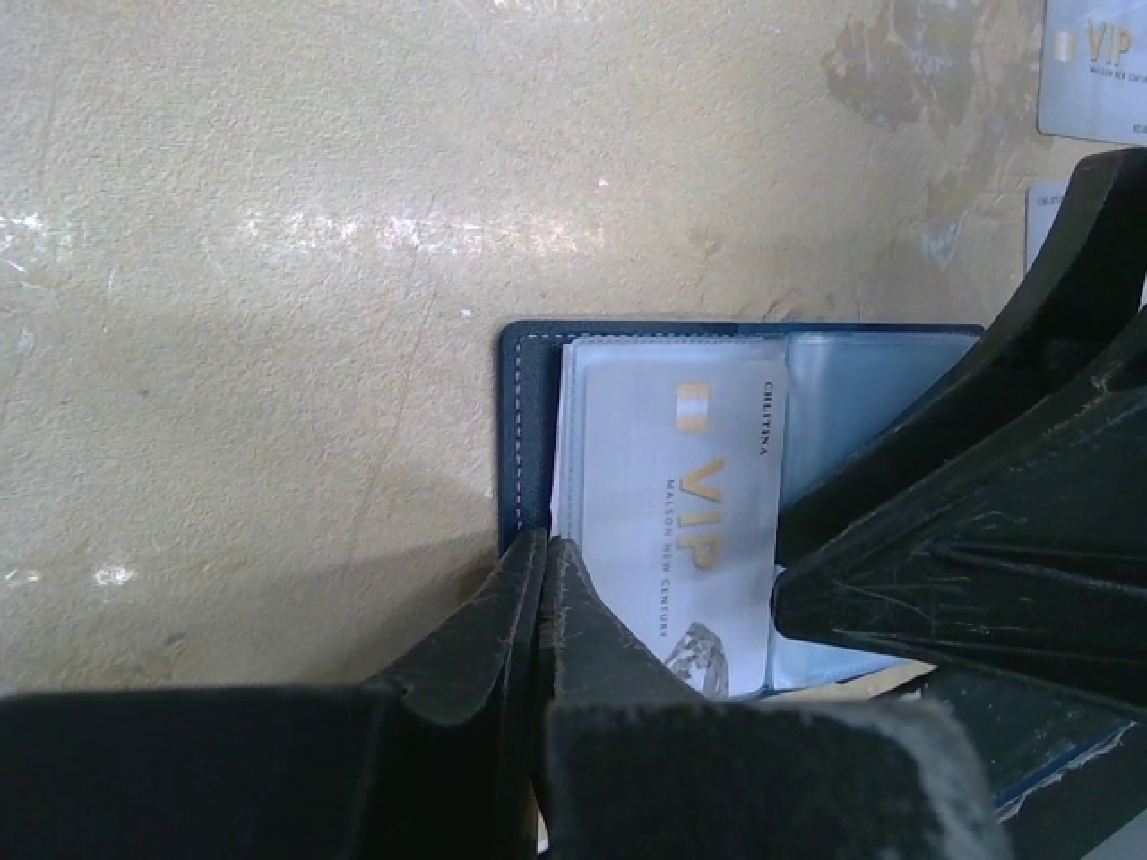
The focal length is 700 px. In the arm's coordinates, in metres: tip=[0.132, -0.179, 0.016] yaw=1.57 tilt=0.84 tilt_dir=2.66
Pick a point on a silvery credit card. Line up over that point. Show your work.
Silvery credit card: pixel (671, 421)
Where the gripper would land: (533, 543)
Gap right in the image ≈ 0.030 m
Gap up in the image ≈ 0.026 m
Image right, in the arm's axes = (cos(yaw), sin(yaw)) = (cos(1.57), sin(1.57)) = (0.001, 1.000)
Image up, in the arm's axes = (-sin(yaw), cos(yaw)) = (-1.000, 0.001)
Move = gap right × image right + gap up × image up = 0.030 × (0.001, 1.000) + 0.026 × (-1.000, 0.001) = (-0.026, 0.030) m
Target = tip + move = (0.132, -0.179) + (-0.026, 0.030) = (0.106, -0.149) m
Distance to move = √((-0.026)² + 0.030²) = 0.040 m
Lined up before moving (within 0.02 m)? 0.040 ≥ 0.02, so no
